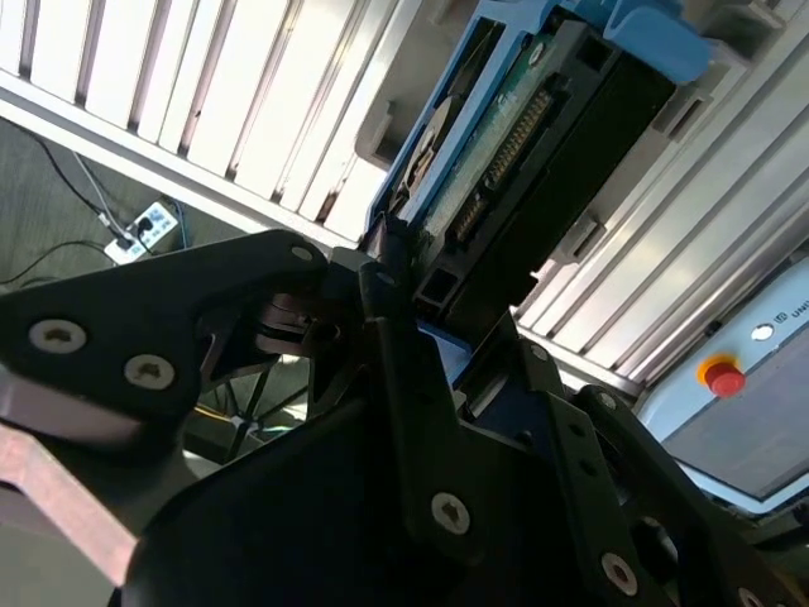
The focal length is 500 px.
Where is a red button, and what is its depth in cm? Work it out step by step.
Location: (723, 378)
Opposite edges: (711, 367), (737, 393)
Apparent size = √((737 - 711)² + (393 - 367)²) = 37 px
Physical size ≈ 3.1 cm
Depth = focal length · physical size / apparent size = 500 · 3.1 / 37 = 41.9 cm
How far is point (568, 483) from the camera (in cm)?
8.1
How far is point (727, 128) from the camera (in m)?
0.375
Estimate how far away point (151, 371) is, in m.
0.068
